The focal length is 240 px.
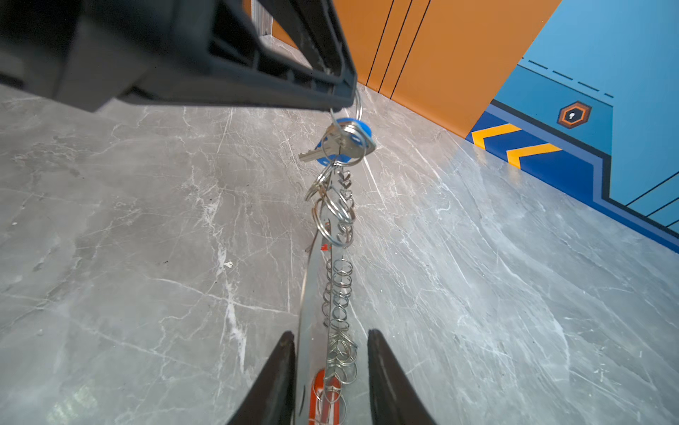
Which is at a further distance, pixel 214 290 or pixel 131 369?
pixel 214 290

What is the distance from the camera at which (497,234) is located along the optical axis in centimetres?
35.1

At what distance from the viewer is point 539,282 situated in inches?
12.19

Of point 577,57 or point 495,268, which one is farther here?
point 577,57

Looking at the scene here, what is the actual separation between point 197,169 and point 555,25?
2.007ft

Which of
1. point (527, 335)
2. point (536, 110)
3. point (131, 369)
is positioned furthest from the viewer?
point (536, 110)

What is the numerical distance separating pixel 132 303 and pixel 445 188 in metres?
0.41

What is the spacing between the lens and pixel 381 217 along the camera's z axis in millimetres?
315

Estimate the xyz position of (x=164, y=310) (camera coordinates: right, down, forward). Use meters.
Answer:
(-0.134, 0.079, 0.192)

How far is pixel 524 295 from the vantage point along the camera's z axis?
290 millimetres

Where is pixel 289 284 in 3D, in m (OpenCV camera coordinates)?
(-0.040, 0.071, 0.229)

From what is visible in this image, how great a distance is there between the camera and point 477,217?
364mm

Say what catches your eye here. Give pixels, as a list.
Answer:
- keys (331, 145)

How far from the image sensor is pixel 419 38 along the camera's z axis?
516mm

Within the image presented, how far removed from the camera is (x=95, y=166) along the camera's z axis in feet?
0.85

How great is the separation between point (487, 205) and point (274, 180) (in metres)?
0.34

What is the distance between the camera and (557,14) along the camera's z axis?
0.40m

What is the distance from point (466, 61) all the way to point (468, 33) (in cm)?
4.6
